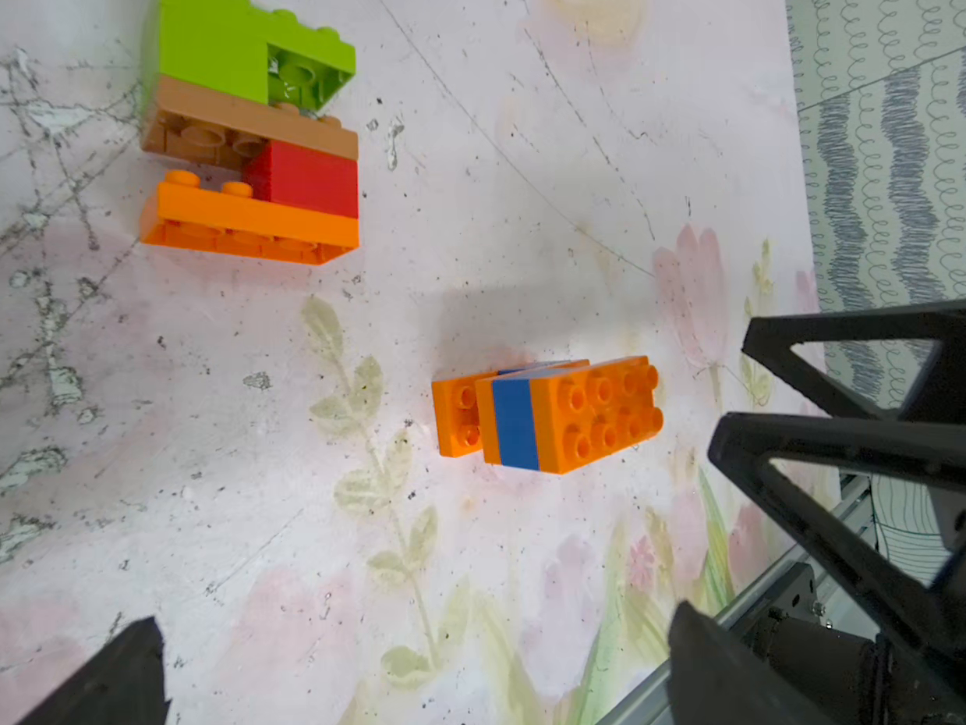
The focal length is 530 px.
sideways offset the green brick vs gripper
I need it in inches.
2.3 in left.

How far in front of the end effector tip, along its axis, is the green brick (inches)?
4.6 in.

